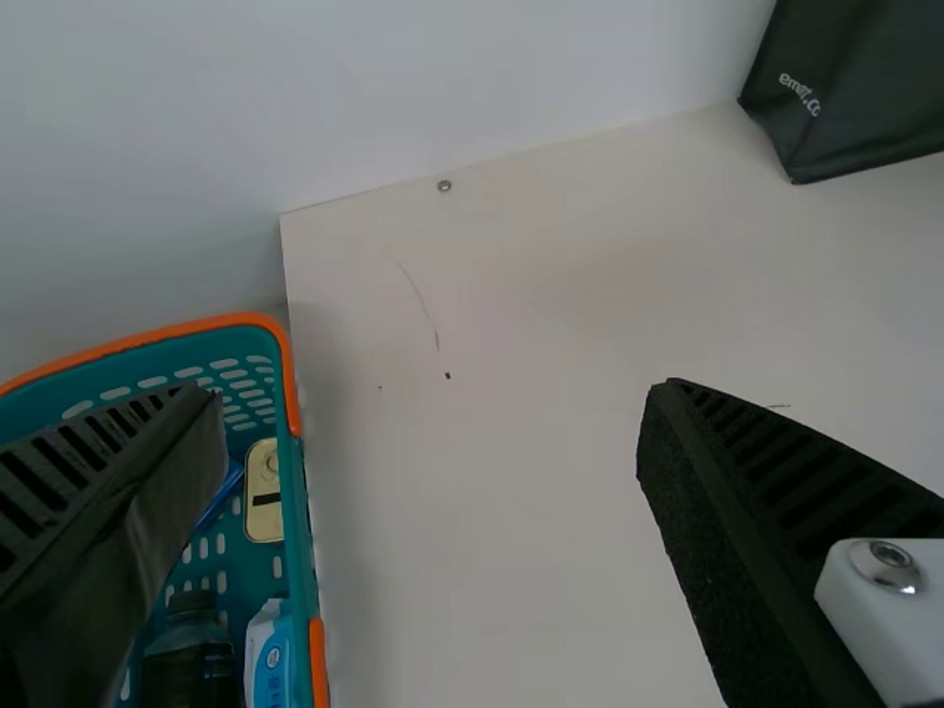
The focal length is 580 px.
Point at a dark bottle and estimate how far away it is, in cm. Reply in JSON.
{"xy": [189, 664], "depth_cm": 46.7}
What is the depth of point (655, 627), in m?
0.381
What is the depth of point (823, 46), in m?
0.471
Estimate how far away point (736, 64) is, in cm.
55.8
